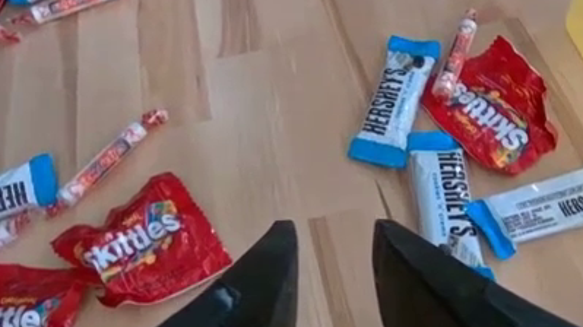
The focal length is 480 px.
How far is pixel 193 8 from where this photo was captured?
13.82 inches

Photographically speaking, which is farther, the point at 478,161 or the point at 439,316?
the point at 478,161

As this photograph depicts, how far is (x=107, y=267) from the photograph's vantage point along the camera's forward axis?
0.242m

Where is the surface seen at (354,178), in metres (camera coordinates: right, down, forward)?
(0.036, 0.009, 0.276)

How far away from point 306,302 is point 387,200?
2.87 inches

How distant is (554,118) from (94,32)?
1.037 feet

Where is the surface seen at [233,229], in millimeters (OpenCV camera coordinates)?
(-33, 37, 267)

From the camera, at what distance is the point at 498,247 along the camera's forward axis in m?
0.242

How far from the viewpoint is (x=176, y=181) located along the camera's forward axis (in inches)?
10.98

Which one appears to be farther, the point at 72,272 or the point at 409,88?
the point at 409,88

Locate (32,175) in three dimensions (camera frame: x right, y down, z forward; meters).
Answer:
(-0.151, 0.007, 0.279)

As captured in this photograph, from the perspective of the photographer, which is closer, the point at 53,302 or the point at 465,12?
the point at 53,302

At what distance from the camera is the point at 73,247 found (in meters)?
0.253

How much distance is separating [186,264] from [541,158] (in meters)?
0.209

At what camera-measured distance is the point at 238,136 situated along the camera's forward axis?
0.971 ft

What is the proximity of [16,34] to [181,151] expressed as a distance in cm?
16.9

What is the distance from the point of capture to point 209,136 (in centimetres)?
29.7

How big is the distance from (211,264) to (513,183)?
0.571 ft

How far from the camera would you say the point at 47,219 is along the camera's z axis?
27.8 centimetres

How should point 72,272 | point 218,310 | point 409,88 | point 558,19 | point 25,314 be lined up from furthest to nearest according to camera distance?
point 558,19
point 409,88
point 72,272
point 25,314
point 218,310

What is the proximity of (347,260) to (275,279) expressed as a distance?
185mm

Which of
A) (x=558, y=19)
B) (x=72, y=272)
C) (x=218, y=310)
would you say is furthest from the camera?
(x=558, y=19)

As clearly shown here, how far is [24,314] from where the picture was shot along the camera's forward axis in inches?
9.28
